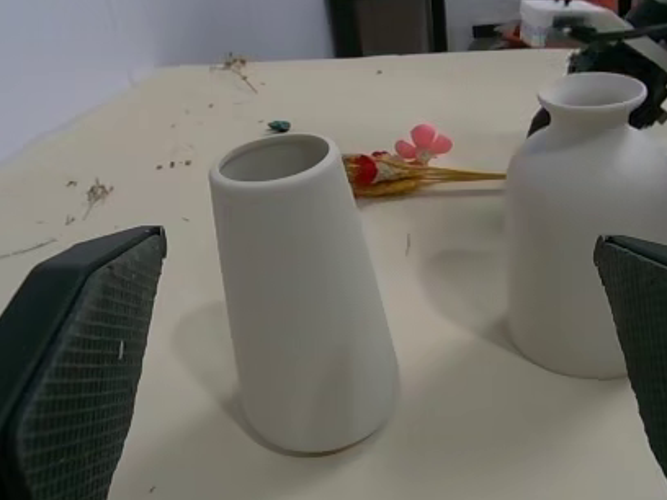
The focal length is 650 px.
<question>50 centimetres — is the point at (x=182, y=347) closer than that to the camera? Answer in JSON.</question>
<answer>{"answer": true}</answer>
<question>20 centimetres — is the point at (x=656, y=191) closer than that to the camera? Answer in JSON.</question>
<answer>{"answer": false}</answer>
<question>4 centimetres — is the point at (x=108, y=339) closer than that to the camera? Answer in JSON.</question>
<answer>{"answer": false}</answer>
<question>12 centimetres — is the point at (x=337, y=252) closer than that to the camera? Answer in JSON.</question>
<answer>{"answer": false}</answer>
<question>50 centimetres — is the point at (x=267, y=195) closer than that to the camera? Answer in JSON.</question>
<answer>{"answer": true}</answer>
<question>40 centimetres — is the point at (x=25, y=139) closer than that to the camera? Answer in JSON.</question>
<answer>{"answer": false}</answer>
